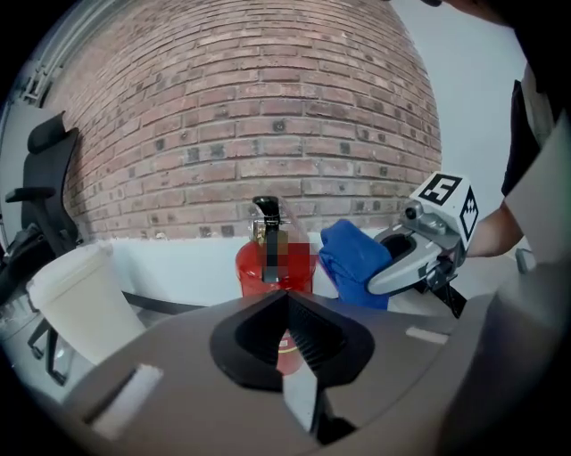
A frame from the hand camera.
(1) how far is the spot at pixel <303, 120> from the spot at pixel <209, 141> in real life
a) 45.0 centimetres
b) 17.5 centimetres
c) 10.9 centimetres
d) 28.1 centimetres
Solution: d) 28.1 centimetres
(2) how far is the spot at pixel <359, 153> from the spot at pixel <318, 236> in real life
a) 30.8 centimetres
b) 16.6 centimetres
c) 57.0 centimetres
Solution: a) 30.8 centimetres
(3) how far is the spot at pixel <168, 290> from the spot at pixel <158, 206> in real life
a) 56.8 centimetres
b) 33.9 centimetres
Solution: b) 33.9 centimetres
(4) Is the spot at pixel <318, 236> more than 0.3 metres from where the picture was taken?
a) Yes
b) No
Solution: a) Yes
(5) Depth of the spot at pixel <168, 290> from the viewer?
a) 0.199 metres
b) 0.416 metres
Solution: b) 0.416 metres
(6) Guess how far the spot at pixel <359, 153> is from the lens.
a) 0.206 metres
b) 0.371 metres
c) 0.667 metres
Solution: b) 0.371 metres
